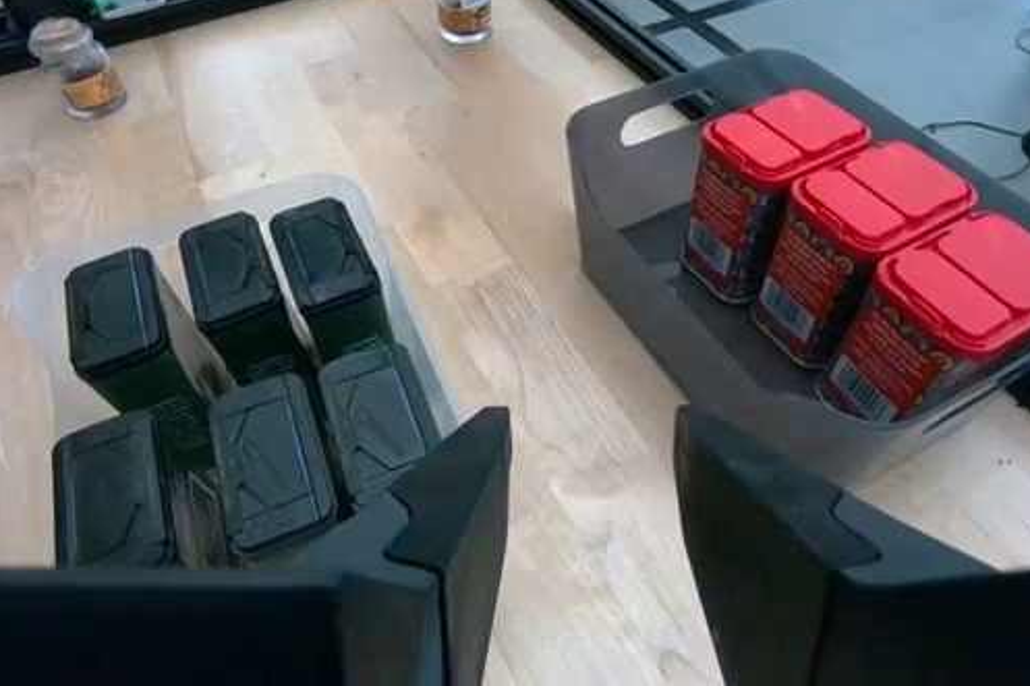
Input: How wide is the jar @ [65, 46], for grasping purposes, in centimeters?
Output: approximately 3.6 cm
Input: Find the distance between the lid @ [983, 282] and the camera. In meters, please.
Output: approximately 0.236 m
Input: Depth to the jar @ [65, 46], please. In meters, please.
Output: approximately 0.441 m
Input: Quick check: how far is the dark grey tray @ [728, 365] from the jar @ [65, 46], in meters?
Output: approximately 0.470 m
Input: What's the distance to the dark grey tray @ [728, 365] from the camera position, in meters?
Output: approximately 0.253 m
